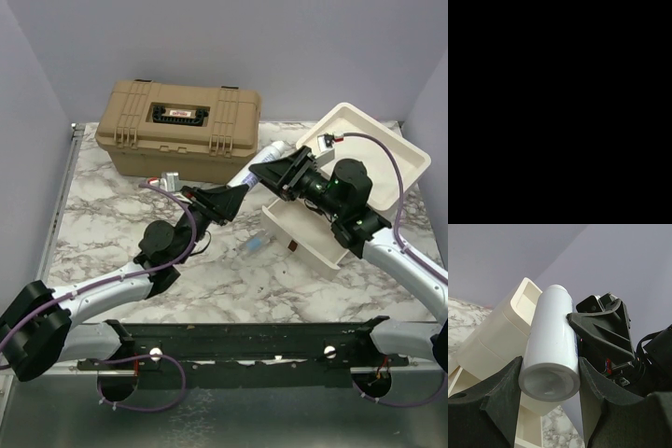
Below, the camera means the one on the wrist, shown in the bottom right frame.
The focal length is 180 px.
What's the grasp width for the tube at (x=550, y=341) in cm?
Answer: 4.1 centimetres
